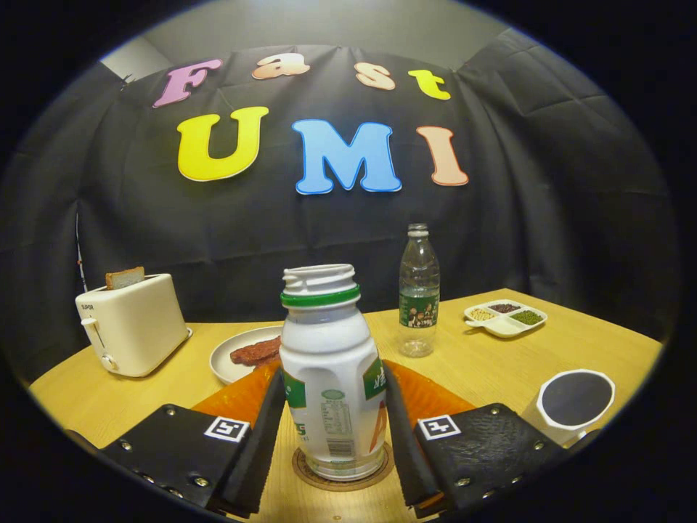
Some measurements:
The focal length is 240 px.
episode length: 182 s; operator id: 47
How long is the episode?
The episode is 182 seconds long.
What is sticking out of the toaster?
A slice of bread
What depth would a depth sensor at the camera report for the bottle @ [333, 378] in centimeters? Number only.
9.3
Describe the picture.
A fisheye view shows a gripper around a white bottle on a wooden table, with a toaster, a clear bottle and plates of food in front of a black curtain with colorful letters.
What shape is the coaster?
Round and flat
